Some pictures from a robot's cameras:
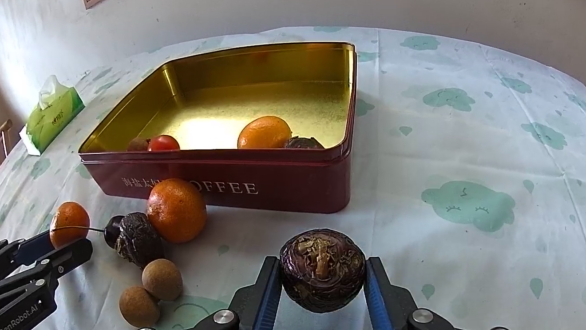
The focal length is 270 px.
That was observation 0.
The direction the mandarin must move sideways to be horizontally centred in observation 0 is right.
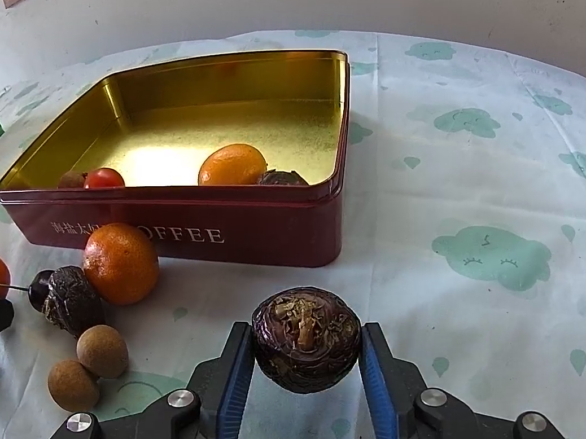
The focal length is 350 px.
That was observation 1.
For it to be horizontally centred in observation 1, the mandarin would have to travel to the right.
